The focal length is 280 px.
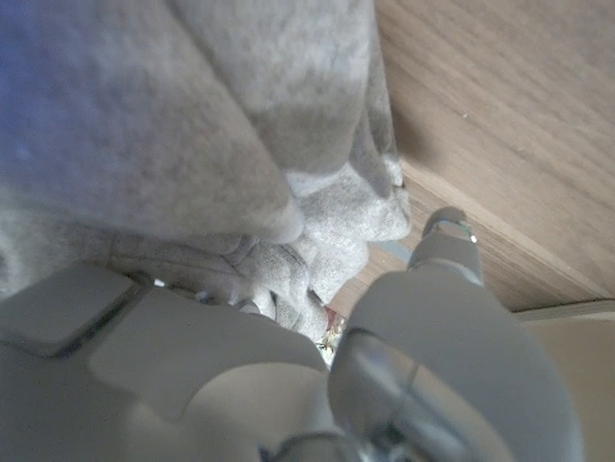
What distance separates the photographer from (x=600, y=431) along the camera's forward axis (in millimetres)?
189

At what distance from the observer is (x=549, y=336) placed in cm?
23.9

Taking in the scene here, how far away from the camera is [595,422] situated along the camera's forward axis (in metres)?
0.193

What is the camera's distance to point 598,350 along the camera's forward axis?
212 millimetres
